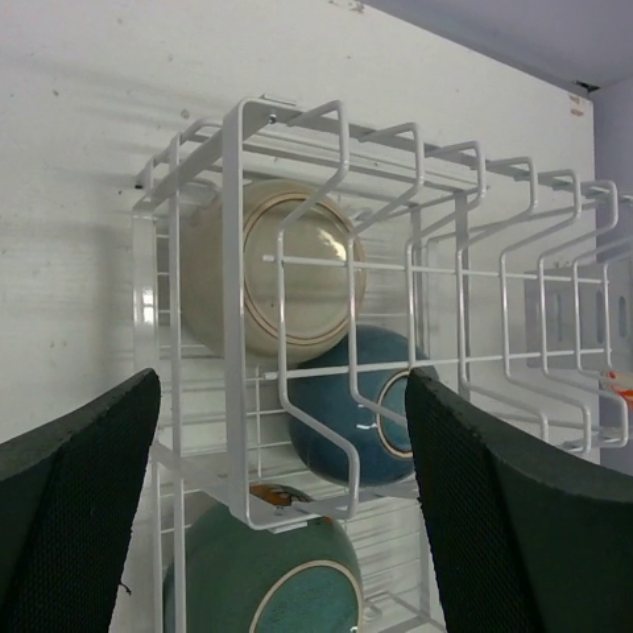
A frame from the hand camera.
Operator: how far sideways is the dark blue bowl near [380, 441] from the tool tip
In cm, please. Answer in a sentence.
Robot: The horizontal offset in the image from the tool tip to the dark blue bowl near [380, 441] is 6.4 centimeters to the right.
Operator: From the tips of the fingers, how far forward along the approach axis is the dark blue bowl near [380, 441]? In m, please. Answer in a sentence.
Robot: Counting only the direction the gripper points, the dark blue bowl near [380, 441] is ahead of the jaw tips by 0.105 meters.
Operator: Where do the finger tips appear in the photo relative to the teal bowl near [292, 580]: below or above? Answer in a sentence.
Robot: In the photo, the finger tips are above the teal bowl near [292, 580].
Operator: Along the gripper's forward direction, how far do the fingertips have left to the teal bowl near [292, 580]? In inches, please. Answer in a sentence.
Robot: Along the gripper's pointing direction, the teal bowl near [292, 580] lies ahead of the fingertips by 0.6 inches.
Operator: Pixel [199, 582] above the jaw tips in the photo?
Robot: No.
